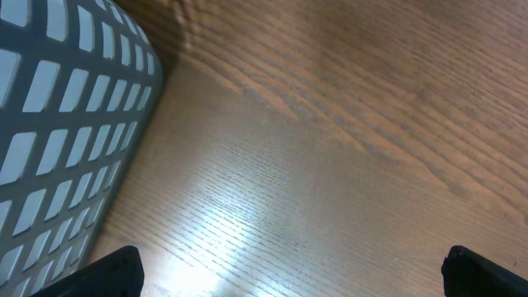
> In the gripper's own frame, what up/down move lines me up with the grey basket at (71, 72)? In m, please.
Up: 0.041 metres.
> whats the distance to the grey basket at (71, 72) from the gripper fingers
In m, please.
0.142 metres.
